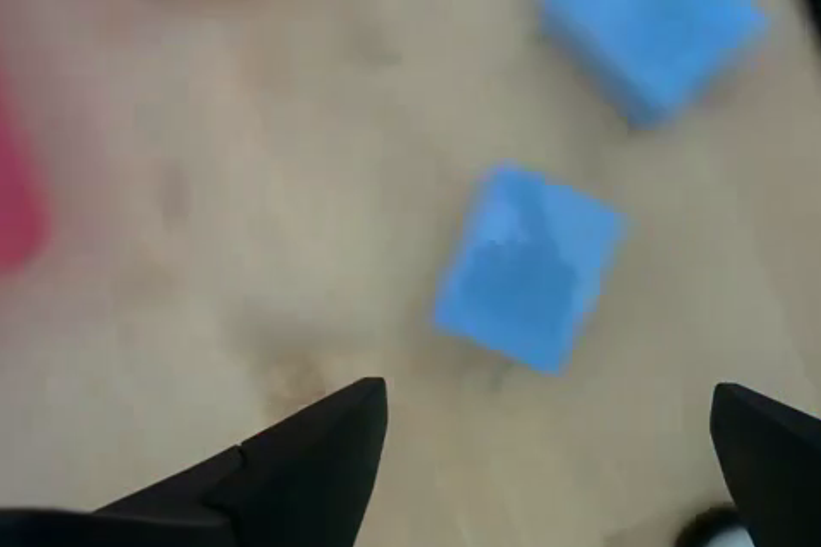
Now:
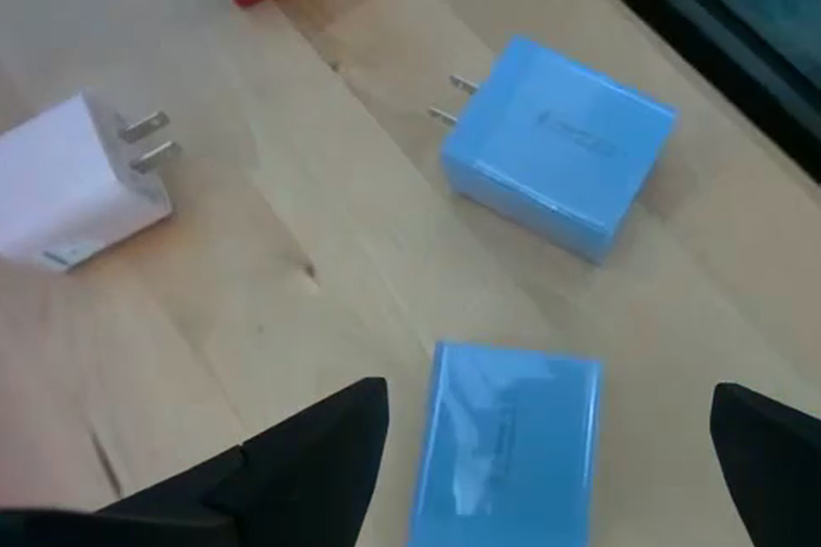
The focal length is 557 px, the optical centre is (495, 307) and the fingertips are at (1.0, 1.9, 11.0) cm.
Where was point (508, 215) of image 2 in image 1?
[580, 65]
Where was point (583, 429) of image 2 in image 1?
[590, 263]
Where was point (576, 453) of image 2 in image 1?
[579, 280]
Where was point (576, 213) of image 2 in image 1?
[635, 77]
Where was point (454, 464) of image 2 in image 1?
[482, 262]
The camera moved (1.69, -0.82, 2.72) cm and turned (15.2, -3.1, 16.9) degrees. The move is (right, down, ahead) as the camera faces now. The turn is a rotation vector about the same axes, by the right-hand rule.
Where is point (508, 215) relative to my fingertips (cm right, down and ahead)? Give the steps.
Match in image 1: (580, 65)
Lens distortion: small
Corrected for the turn = (580, 65) rotated by (-15.2, 3.1, -16.9) degrees = (555, 206)
Shift in x = 555 − 508 = 47 px
Pixels from centre = 555 − 495 = 60 px
Depth = (focal length × move right − pixels from centre × move ahead) / shift = (557 × 1.69 − 60 × 2.72) / 47 = (941.33 − 163.2) / 47 = 778.13 / 47 = 16.6 cm
Right of the camera = (x − centre x) × depth / focal length = (508 − 495) × 16.6 / 557 = 0.4 cm
Down from the camera = (y − centre y) × depth / focal length = (215 − 307) × 16.6 / 557 = -2.7 cm
Offset = (right, down, depth) − fingertips = (0.4, -2.7, 16.6) − (1.0, 1.9, 11.0) = (-0.6, -4.6, 5.6) cm
Between the fingers? no
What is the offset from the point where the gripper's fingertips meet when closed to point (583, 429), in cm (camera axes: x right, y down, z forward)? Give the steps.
Match in image 1: (590, 263)
Lens distortion: small
Corrected for the turn = (590, 263) rotated by (-15.2, 3.1, -16.9) degrees = (627, 379)
Shift in y = 379 − 429 = -50 px
Pixels from centre = 379 − 307 = 72 px
Depth = (focal length × move down − pixels from centre × move ahead) / shift = (557 × (-0.82) − 72 × 2.72) / (-50) = (-456.74 − 195.84) / (-50) = -652.58 / (-50) = 13.1 cm
Right of the camera = (x − centre x) × depth / focal length = (583 − 495) × 13.1 / 557 = 2.1 cm
Down from the camera = (y − centre y) × depth / focal length = (429 − 307) × 13.1 / 557 = 2.9 cm
Offset = (right, down, depth) − fingertips = (2.1, 2.9, 13.1) − (1.0, 1.9, 11.0) = (1.1, 1.0, 2.1) cm
Between the fingers? no
